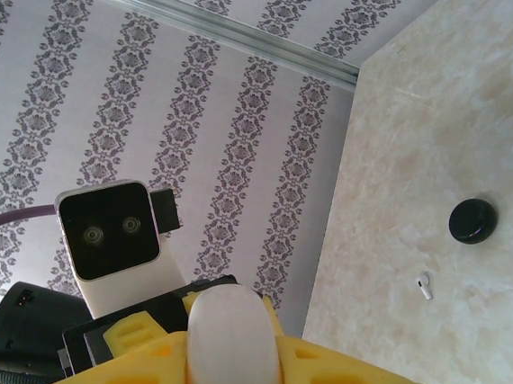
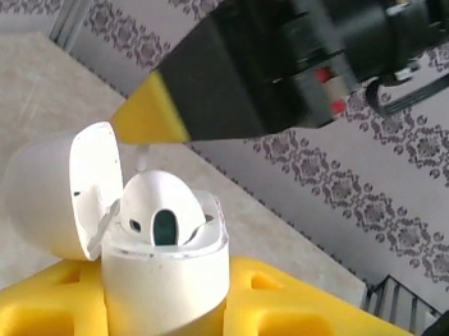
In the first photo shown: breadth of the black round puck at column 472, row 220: 5 cm
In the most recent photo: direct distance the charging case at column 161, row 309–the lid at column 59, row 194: 2 cm
